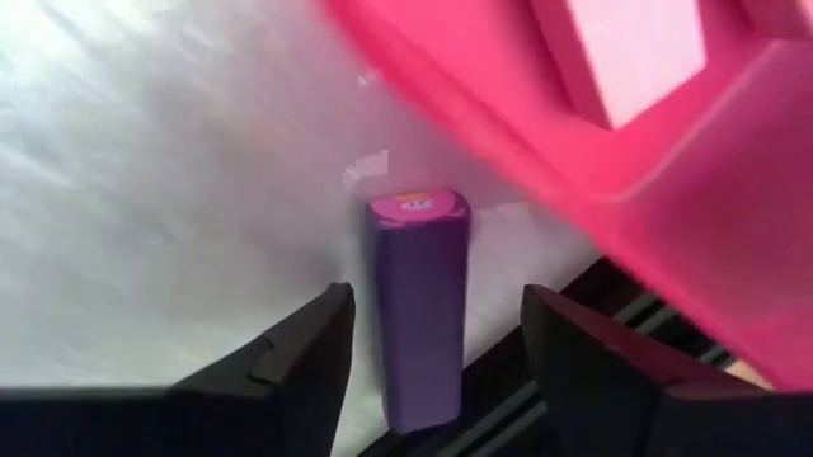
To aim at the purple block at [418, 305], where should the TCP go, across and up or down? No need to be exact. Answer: left by 6 mm; down by 3 mm
